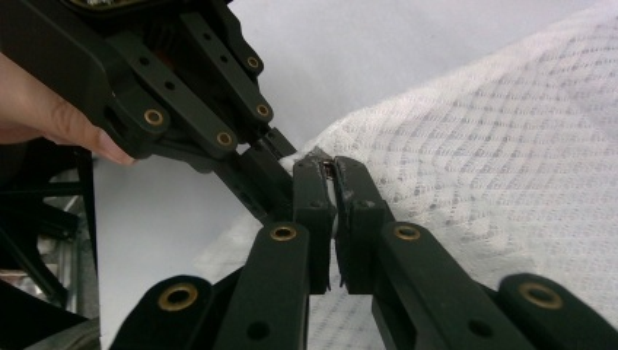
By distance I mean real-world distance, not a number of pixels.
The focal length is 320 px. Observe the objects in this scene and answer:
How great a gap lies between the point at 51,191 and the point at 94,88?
138.7 centimetres

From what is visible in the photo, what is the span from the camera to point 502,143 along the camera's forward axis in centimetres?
14.4

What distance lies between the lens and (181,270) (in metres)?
0.18

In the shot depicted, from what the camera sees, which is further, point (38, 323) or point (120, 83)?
point (38, 323)

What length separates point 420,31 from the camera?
198mm

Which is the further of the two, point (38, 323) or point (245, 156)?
point (38, 323)

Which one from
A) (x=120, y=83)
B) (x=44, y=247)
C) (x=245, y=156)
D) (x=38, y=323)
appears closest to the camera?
(x=120, y=83)

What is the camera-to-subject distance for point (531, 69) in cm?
15.6

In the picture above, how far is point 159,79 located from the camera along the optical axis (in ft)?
0.33

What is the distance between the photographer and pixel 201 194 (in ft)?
0.65

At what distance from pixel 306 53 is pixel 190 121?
0.15 m

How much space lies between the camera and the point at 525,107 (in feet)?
0.49

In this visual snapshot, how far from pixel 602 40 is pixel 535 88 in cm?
3.7

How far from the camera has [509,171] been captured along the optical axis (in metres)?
0.14

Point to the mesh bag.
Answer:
(494, 146)

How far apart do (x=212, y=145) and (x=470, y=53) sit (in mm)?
155

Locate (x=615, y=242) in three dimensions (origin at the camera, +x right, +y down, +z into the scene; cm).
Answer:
(11.0, 2.4, 11.2)

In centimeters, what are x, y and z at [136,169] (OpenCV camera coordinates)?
(-12.7, -0.3, 23.3)
